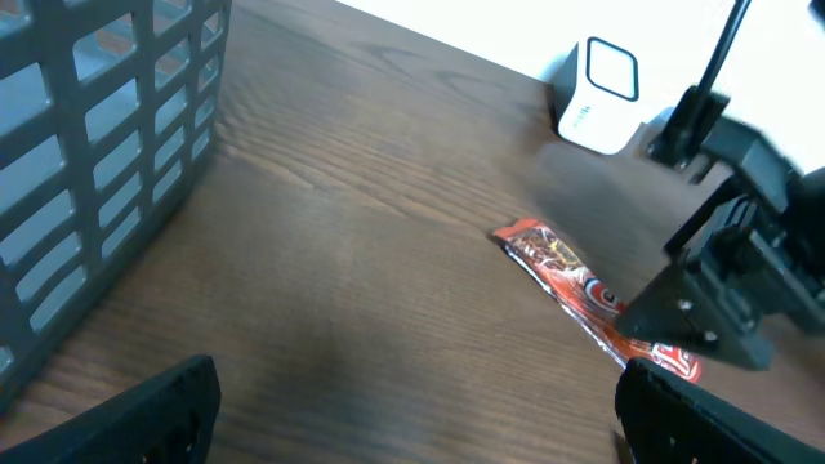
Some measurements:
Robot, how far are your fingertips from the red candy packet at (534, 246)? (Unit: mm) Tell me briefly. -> Around 266 millimeters to the red candy packet at (534, 246).
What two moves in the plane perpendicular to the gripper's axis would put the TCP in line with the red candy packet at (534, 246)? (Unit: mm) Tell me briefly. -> Shift 97 millimeters to the right and 88 millimeters down.
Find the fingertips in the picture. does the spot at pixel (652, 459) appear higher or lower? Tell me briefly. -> In the picture, the spot at pixel (652, 459) appears lower than the fingertips.
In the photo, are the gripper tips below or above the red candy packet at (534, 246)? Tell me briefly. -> The gripper tips appear below the red candy packet at (534, 246) in the photo.
